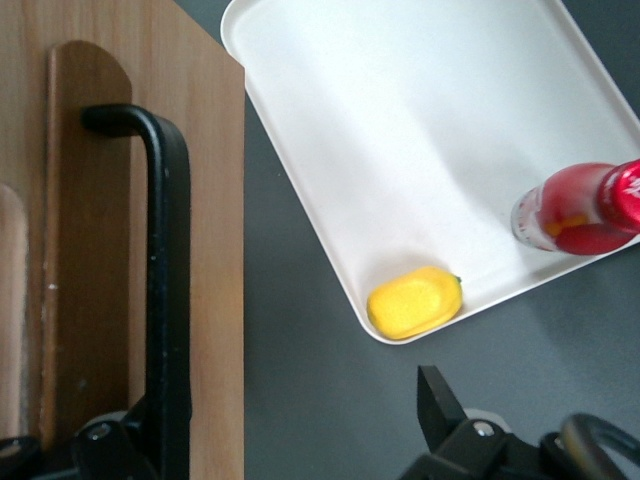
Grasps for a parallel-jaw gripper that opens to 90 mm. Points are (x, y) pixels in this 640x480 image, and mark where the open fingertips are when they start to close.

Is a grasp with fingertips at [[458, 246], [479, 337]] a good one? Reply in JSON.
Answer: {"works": false, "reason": "slips"}

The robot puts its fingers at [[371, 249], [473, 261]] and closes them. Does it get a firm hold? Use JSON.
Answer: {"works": false, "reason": "slips"}

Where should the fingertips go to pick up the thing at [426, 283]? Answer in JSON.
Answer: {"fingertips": [[398, 262], [433, 338]]}

